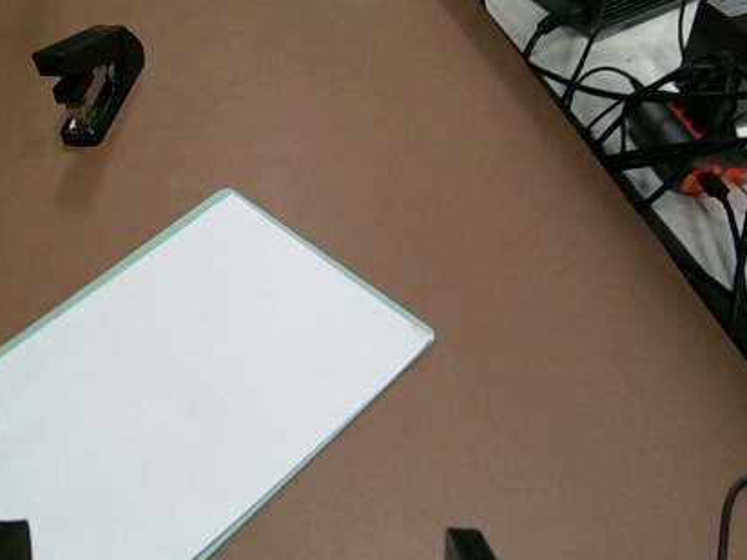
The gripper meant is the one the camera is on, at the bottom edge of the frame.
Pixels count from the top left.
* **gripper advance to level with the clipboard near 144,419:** 0.28 metres.
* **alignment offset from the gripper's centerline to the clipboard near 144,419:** Left by 0.08 metres, down by 0.06 metres.
